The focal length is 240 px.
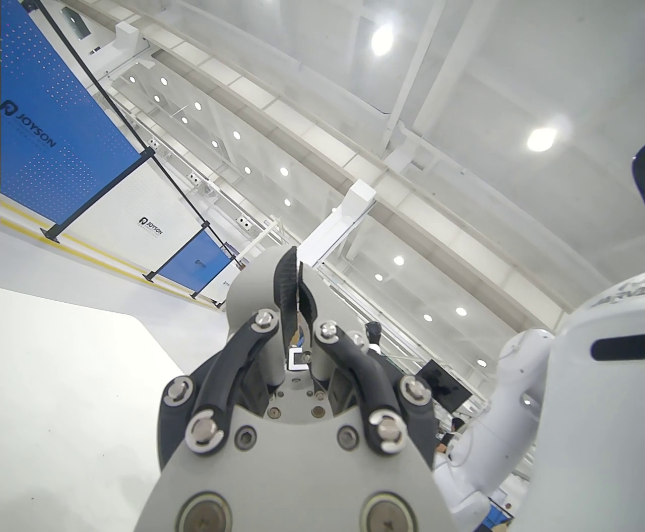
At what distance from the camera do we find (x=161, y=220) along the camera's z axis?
9.205 feet

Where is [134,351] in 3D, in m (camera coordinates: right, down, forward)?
(-0.387, 0.188, 0.530)

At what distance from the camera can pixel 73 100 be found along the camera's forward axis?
1452 millimetres

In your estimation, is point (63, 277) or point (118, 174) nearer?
point (63, 277)

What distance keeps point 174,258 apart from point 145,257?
0.456 meters

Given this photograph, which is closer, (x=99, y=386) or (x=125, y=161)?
(x=99, y=386)

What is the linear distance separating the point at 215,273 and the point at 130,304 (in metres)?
2.412

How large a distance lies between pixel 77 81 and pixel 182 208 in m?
1.601

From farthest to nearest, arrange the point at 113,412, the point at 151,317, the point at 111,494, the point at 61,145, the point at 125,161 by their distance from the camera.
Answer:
the point at 151,317, the point at 125,161, the point at 61,145, the point at 113,412, the point at 111,494

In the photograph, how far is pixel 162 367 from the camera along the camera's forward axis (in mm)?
568

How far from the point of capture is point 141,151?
6.869 ft

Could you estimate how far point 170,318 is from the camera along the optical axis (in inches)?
108.71

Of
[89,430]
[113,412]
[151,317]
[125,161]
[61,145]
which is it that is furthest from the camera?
[151,317]

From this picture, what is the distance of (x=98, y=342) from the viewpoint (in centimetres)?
45.6

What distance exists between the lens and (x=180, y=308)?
132.64 inches

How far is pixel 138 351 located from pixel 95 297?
179.0cm

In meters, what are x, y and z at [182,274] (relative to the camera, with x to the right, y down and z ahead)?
(-1.962, 0.093, 3.809)

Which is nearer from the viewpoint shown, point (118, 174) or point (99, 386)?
point (99, 386)

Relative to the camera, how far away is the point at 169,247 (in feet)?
10.517

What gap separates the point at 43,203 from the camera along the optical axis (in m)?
1.708

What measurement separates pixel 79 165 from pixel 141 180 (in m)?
0.554

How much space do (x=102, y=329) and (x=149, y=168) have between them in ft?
7.622

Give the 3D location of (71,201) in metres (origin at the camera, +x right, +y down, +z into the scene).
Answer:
(-1.932, -0.561, 1.875)
